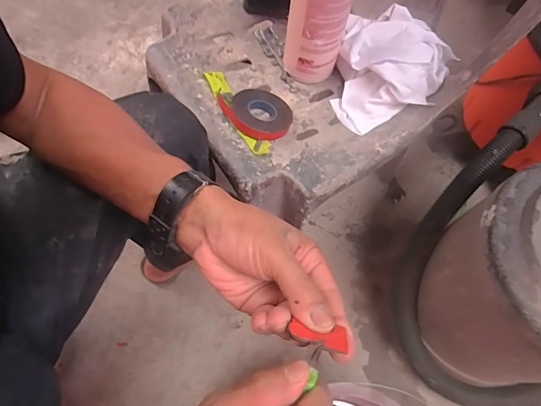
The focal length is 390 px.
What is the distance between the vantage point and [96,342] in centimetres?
74.1

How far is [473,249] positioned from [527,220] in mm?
83

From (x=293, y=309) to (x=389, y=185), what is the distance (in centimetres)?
74.1

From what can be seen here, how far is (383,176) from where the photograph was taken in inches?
36.69

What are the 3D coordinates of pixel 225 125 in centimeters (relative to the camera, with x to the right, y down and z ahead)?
(-5.9, -10.2, 50.9)

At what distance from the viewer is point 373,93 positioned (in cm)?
53.8

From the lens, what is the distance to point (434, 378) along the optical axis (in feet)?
2.32

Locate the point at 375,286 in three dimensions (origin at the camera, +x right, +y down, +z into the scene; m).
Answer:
(0.225, 0.180, 0.821)

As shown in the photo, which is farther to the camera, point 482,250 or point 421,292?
point 421,292

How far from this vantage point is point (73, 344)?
2.408 ft

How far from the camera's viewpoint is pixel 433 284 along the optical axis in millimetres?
642

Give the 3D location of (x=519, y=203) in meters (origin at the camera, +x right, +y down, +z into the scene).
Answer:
(0.333, 0.001, 0.514)

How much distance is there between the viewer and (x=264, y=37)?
0.60 m

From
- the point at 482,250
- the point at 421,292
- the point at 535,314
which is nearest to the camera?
the point at 535,314

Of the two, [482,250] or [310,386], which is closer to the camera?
[310,386]

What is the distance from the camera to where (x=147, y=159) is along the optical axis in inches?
12.79

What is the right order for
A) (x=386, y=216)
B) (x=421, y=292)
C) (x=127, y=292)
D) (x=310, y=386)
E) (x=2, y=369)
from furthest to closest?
1. (x=386, y=216)
2. (x=127, y=292)
3. (x=421, y=292)
4. (x=2, y=369)
5. (x=310, y=386)

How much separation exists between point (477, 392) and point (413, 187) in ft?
1.48

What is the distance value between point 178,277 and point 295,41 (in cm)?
52.7

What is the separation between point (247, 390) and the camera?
0.22 metres

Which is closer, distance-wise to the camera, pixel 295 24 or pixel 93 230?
pixel 93 230

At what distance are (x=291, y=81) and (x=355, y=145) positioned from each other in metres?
0.15

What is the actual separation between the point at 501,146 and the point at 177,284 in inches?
26.15
